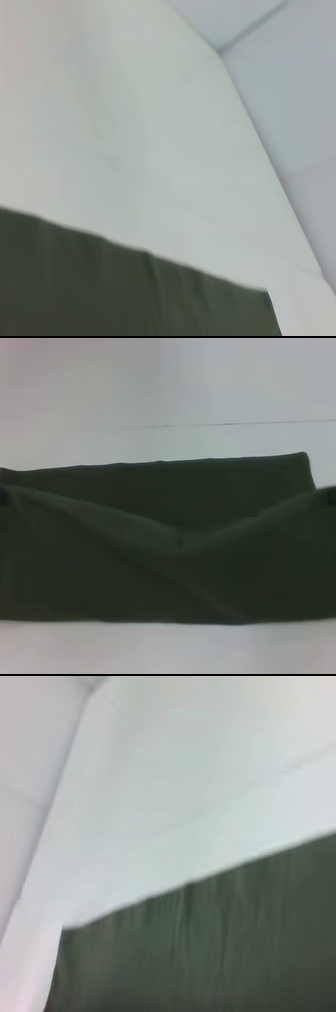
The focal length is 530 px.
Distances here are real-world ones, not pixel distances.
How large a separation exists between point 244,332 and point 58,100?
0.29 meters

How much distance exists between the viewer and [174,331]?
436 millimetres

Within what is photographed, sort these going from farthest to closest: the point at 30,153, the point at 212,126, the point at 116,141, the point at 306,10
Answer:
the point at 306,10 → the point at 212,126 → the point at 116,141 → the point at 30,153

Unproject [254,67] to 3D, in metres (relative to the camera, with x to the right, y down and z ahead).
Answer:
(0.186, -0.217, 1.150)

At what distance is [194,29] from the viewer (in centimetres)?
113.3

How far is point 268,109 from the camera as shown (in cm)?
110.4

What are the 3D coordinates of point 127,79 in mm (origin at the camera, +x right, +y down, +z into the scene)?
(-50, -111, 662)

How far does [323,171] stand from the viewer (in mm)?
1001

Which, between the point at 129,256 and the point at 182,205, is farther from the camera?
the point at 182,205

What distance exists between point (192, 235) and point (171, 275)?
0.09 m

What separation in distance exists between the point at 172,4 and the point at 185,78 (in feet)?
0.81

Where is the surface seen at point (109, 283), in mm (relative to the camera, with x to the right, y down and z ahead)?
(-43, 85, 397)

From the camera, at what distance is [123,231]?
45.5 centimetres

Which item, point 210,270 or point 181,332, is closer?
point 181,332

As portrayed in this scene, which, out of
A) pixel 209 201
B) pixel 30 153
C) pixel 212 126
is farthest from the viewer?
pixel 212 126

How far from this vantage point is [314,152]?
3.349ft

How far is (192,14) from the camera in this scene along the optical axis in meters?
1.09

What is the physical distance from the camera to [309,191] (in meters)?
1.00

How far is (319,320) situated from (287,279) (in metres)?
0.08

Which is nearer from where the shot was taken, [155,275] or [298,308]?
[155,275]

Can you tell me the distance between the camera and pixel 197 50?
42.05 inches

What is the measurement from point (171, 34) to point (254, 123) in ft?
0.91

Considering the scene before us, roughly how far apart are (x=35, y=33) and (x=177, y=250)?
0.26 metres
